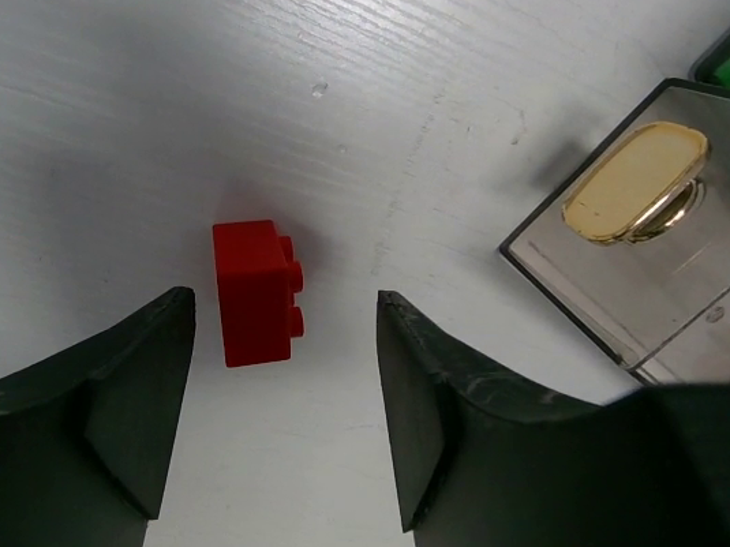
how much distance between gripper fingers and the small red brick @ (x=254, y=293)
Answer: 0.9 centimetres
